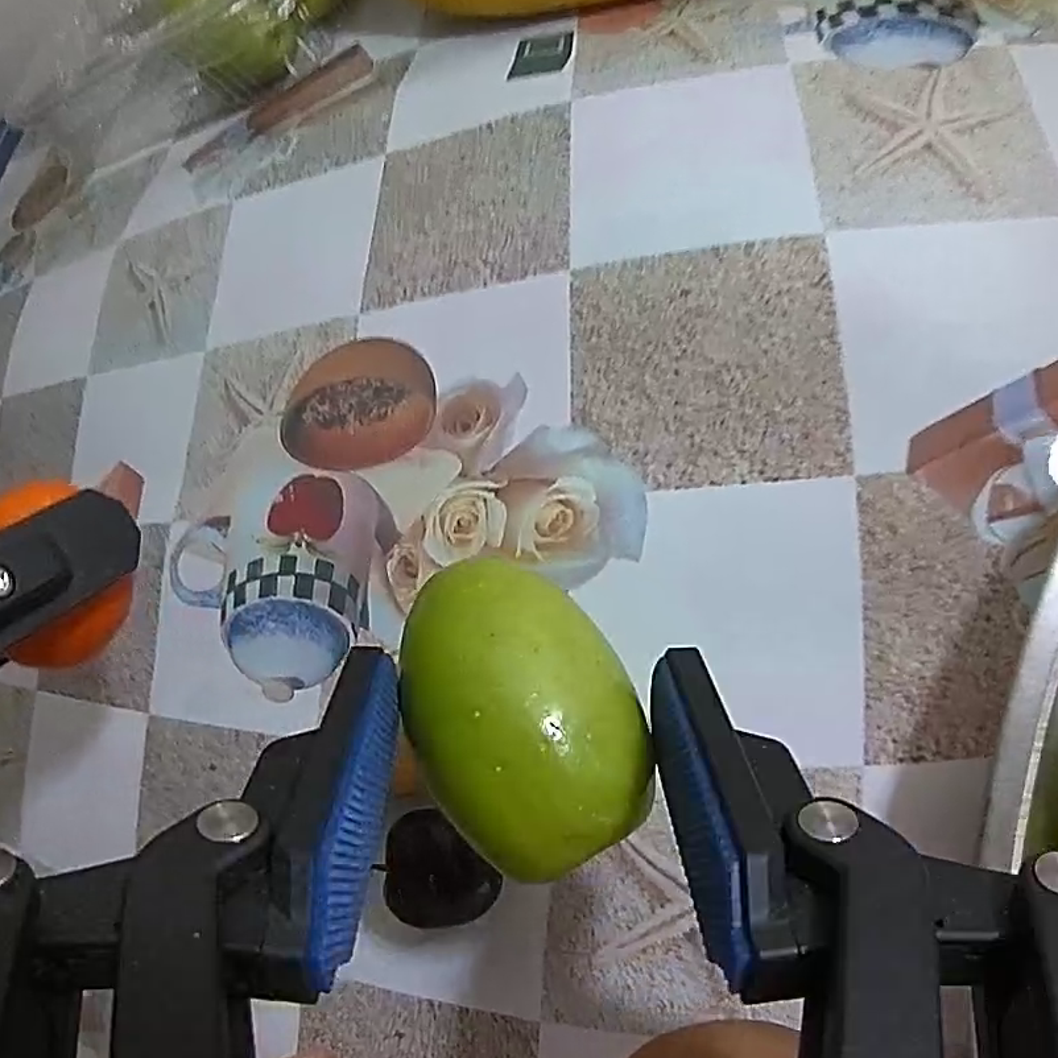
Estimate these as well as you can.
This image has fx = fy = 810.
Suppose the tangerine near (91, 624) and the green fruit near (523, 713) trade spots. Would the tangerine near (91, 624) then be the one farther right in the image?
Yes
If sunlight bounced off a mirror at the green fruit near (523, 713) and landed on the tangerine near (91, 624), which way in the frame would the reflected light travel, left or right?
Left
